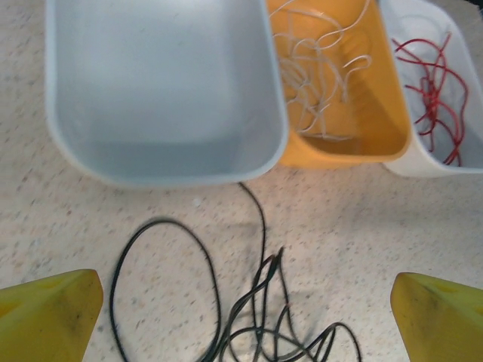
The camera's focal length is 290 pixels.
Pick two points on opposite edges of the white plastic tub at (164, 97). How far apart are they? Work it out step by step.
Actual span ≈ 16.1 cm
Edges: (46, 93), (281, 93)
Span in the image = 281 − 46 = 235 px
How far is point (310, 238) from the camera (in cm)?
29.4
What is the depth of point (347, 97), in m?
0.363
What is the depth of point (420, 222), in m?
0.367
